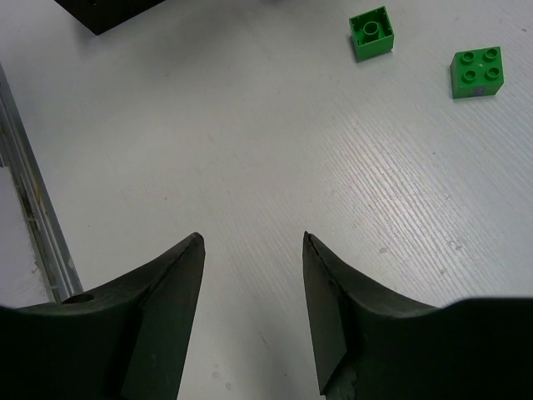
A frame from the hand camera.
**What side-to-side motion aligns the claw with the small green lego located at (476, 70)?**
Roughly 171 millimeters to the right for the small green lego located at (476, 70).

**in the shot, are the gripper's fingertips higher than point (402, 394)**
Yes.

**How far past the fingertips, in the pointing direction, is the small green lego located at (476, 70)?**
Approximately 163 millimeters.

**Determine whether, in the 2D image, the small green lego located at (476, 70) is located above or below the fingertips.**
The small green lego located at (476, 70) appears above the fingertips in the 2D image.

